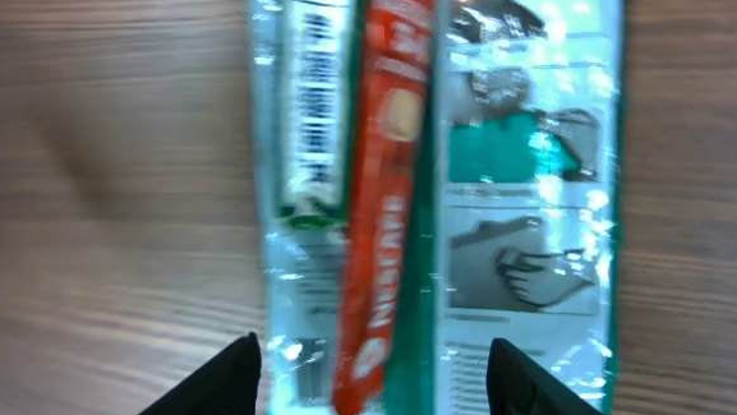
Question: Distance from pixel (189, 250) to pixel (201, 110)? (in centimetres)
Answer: The distance is about 6 cm.

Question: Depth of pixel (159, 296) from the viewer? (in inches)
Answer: Its depth is about 8 in.

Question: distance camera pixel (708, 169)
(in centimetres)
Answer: Depth: 14 cm.

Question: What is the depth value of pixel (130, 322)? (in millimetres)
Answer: I'd estimate 206 mm.

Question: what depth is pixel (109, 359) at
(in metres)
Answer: 0.21 m, roughly.

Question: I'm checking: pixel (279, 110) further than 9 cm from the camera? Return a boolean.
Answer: True

